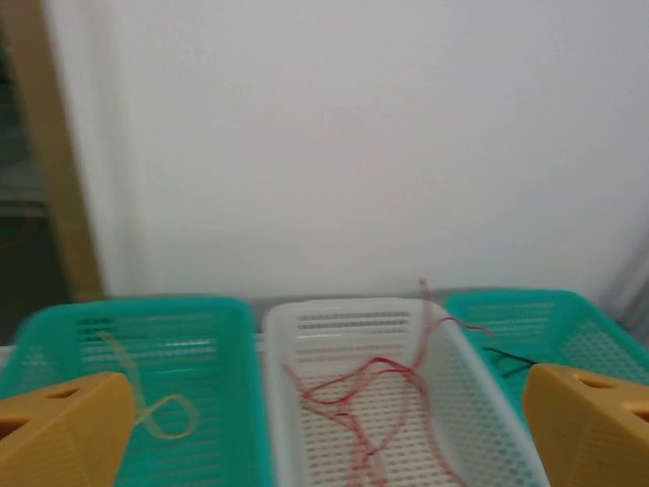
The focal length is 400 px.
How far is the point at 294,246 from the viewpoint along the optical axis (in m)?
0.63

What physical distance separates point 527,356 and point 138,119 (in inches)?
27.02

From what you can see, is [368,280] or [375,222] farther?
[368,280]

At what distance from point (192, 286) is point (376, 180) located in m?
0.34

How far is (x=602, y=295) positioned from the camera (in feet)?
2.73

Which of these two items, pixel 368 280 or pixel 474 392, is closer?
pixel 474 392

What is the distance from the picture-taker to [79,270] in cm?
58.0

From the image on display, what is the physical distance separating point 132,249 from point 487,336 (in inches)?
22.72

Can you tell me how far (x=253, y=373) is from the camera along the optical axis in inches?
17.23

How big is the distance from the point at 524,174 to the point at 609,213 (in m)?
0.22

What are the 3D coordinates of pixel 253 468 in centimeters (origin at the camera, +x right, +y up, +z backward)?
(-6.4, -21.6, -37.3)

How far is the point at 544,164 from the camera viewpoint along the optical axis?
0.61 m

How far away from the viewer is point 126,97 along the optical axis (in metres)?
0.47

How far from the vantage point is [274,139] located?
1.715 ft

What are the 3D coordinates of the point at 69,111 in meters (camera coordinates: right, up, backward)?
(-0.298, 0.154, -0.465)

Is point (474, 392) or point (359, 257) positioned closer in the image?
point (474, 392)

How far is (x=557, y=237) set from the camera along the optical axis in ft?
2.33

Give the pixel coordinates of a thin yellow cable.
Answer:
(154,408)
